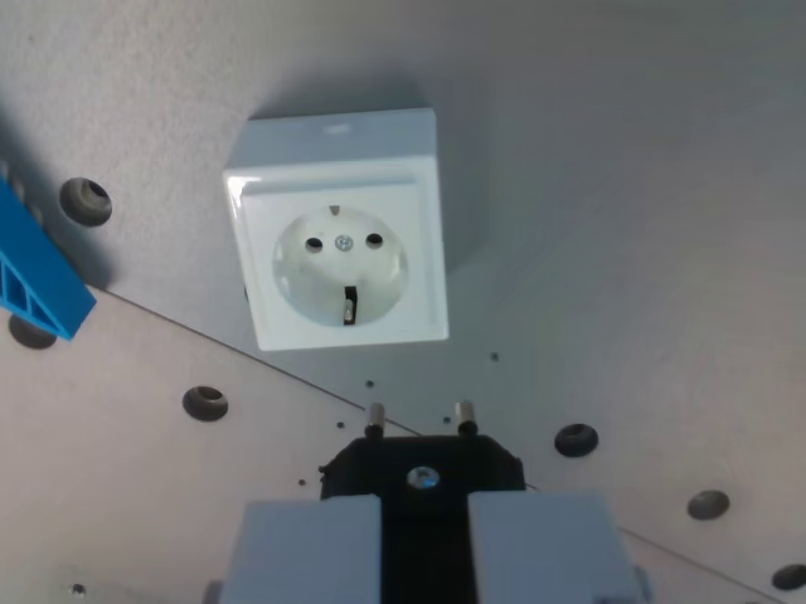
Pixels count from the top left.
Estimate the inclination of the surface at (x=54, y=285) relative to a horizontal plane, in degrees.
89°

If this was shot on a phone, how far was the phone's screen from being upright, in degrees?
61°

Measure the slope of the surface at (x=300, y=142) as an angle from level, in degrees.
87°

